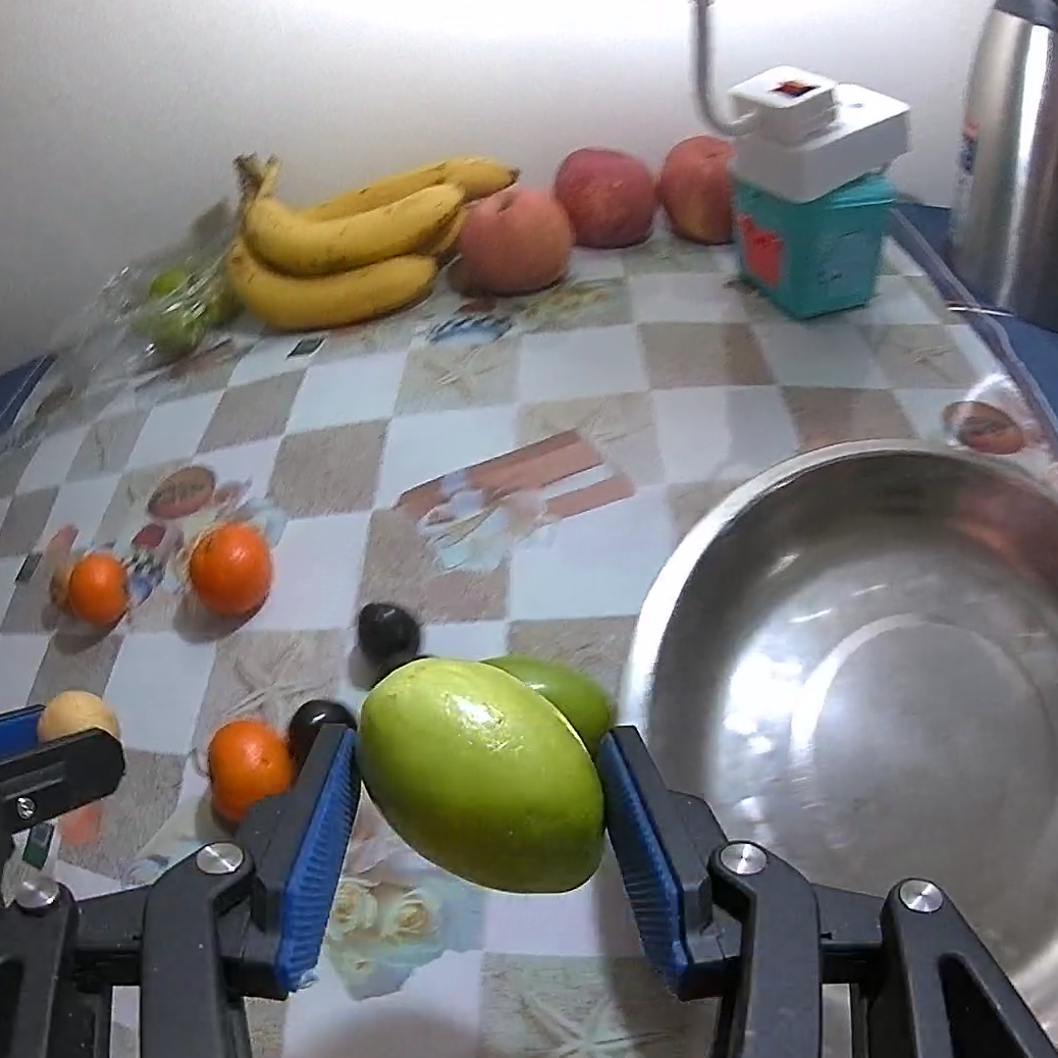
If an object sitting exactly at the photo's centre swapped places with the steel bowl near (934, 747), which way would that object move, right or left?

right

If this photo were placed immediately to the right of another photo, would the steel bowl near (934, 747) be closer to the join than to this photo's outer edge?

no

